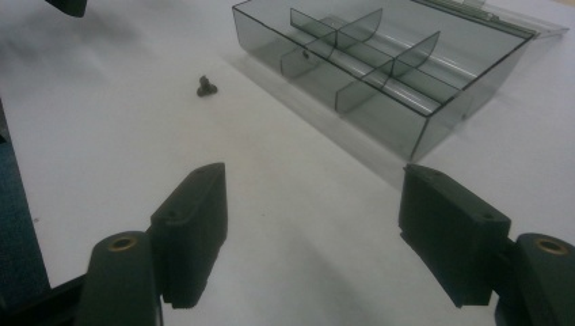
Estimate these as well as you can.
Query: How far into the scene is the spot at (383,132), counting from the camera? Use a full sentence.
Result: Seen from the camera, the spot at (383,132) lies at a depth of 18.0 cm.
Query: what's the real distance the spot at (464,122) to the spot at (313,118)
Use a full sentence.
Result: The real-world distance between the spot at (464,122) and the spot at (313,118) is approximately 10.8 cm.
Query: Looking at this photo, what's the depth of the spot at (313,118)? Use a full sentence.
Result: The z-distance from the camera to the spot at (313,118) is 22.0 cm.
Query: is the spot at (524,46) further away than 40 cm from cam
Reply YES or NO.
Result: NO.
